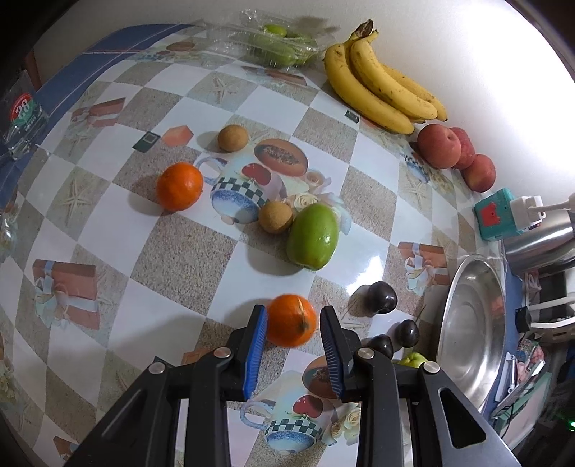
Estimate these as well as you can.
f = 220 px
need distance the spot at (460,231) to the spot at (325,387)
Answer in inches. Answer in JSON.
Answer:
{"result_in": 11.3}
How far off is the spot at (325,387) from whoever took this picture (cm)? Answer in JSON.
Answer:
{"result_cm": 15.6}
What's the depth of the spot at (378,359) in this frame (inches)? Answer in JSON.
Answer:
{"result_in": 2.9}
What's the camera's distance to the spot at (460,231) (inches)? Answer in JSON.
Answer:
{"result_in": 10.3}
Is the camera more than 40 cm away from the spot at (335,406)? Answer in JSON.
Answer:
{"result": false}
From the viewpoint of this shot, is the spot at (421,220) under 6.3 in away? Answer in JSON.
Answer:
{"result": false}
